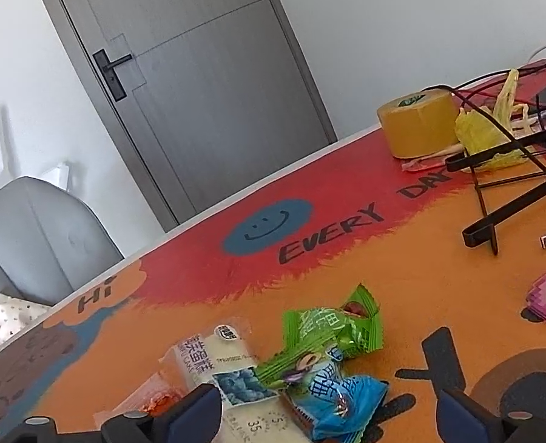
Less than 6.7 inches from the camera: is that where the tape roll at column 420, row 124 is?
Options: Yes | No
No
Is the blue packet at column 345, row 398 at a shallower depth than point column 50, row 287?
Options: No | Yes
Yes
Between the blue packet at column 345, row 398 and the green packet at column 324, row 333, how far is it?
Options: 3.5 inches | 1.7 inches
1.7 inches
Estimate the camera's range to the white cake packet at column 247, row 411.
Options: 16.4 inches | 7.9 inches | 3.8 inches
7.9 inches
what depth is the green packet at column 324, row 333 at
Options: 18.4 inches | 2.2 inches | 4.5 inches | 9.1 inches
9.1 inches
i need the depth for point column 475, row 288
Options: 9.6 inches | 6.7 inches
9.6 inches
